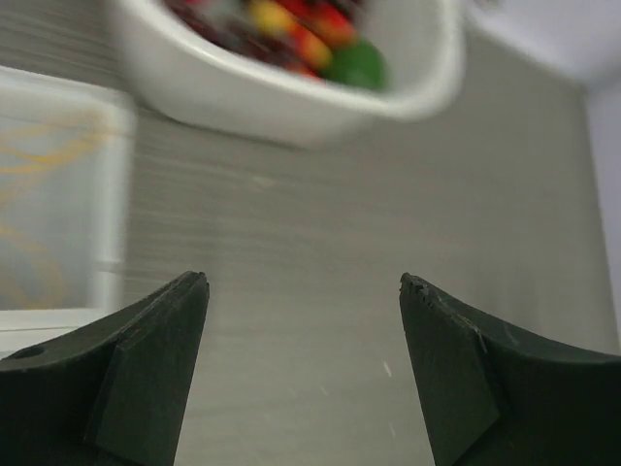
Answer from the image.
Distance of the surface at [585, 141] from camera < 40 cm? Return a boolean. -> false
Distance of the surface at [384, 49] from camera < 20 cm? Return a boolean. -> false
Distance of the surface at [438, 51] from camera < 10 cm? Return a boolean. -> false
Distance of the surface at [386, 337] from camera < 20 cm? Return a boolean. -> false
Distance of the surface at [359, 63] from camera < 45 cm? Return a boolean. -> true
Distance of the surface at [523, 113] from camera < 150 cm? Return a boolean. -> true
